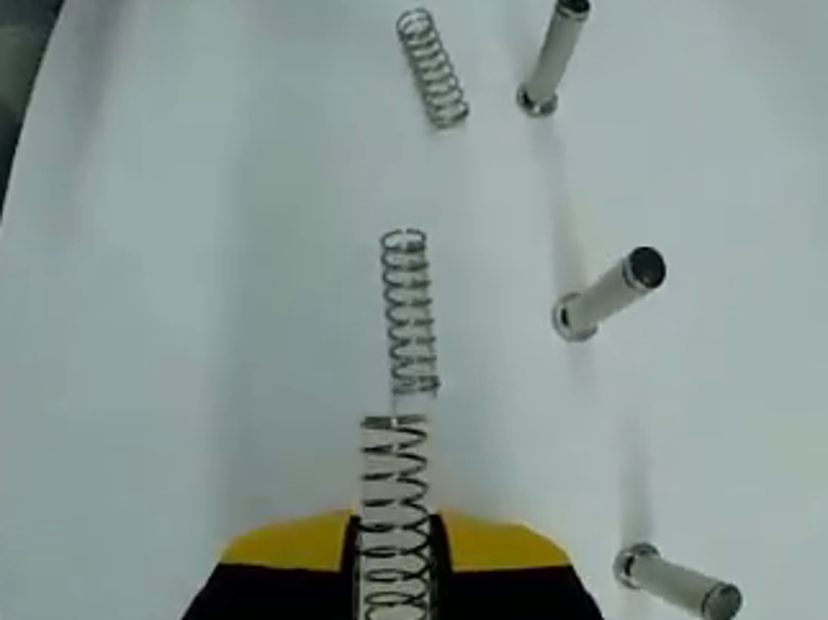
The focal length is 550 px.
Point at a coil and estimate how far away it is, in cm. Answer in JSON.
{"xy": [402, 250], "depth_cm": 18.7}
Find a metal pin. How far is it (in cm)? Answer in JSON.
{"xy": [536, 96], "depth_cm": 19.5}
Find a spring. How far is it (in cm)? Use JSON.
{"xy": [420, 42], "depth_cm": 20.7}
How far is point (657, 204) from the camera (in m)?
0.192
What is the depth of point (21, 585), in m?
0.153
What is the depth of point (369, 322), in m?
0.180
